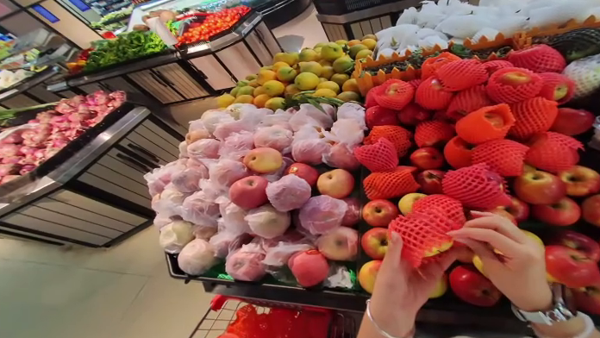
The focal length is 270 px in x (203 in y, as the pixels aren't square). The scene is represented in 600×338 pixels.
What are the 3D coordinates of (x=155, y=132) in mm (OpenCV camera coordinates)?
(-1137, -406, 2331)

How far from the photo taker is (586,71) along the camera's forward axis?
15.39 inches

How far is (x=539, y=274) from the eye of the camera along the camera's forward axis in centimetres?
24.8

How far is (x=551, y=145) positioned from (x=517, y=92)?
12.7 cm

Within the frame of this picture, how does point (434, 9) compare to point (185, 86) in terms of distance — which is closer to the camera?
point (434, 9)

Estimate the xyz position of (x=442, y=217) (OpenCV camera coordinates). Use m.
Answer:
(0.167, 0.074, 0.305)

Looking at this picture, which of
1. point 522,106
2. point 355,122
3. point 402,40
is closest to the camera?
point 522,106

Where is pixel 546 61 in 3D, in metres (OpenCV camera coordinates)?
(0.473, -0.273, 0.434)

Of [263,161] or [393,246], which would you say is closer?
[393,246]

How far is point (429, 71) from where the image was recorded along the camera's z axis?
1.756ft

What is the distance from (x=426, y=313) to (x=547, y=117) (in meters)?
0.470

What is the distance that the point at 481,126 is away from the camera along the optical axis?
0.409 metres

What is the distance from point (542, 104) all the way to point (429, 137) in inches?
8.17

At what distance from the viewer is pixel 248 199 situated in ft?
1.912

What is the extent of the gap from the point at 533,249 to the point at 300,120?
62.1 centimetres

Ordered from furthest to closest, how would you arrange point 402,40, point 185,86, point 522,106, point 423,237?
point 185,86 > point 402,40 > point 522,106 > point 423,237

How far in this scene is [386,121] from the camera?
2.026 feet

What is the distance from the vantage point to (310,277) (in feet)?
1.735

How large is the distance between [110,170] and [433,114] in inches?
86.76

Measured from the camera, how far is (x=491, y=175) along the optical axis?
381 millimetres

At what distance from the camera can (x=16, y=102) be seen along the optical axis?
5.746m

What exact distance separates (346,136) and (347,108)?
0.100 metres
